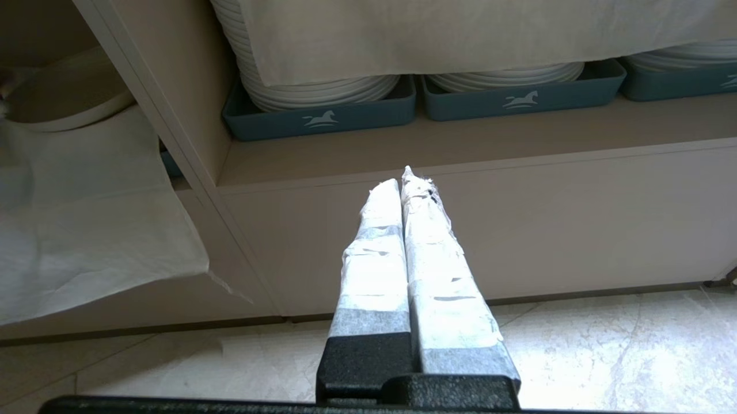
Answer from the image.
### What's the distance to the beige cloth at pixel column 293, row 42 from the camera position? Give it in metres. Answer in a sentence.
The distance from the camera to the beige cloth at pixel column 293, row 42 comes out to 0.424 m.

